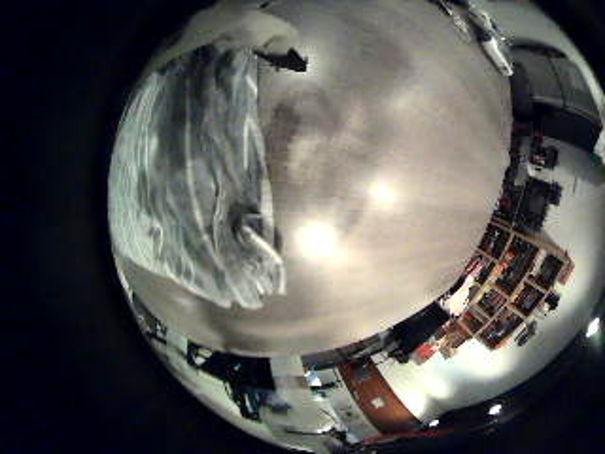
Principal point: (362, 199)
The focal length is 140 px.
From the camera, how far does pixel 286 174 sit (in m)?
0.096

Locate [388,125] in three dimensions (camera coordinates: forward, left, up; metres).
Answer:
(0.117, -0.023, 0.066)

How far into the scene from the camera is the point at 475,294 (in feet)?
4.324

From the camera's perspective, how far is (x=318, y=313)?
15.7 centimetres

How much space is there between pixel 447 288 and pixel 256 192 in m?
0.532

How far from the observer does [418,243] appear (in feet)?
0.630

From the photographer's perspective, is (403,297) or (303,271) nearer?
(303,271)

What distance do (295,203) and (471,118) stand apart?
266 millimetres

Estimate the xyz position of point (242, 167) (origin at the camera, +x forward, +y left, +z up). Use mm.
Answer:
(79, 84, 23)

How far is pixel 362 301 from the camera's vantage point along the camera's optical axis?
18.5 cm

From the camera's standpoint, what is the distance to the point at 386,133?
11.9 cm

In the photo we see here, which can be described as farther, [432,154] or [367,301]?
[367,301]

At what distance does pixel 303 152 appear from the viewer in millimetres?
96

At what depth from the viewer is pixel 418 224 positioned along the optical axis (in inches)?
7.00

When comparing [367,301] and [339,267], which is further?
[367,301]

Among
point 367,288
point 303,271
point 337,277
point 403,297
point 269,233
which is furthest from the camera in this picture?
point 403,297

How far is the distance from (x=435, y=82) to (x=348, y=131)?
127mm

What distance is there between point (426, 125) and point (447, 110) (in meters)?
0.048

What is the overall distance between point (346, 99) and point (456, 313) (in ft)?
5.192

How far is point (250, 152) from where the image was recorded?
78 millimetres

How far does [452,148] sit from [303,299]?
26.9 cm

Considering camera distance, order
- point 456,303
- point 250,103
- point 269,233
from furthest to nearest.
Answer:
point 456,303 → point 269,233 → point 250,103

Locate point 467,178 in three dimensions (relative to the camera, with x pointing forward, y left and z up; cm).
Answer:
(20.3, -17.7, 3.6)
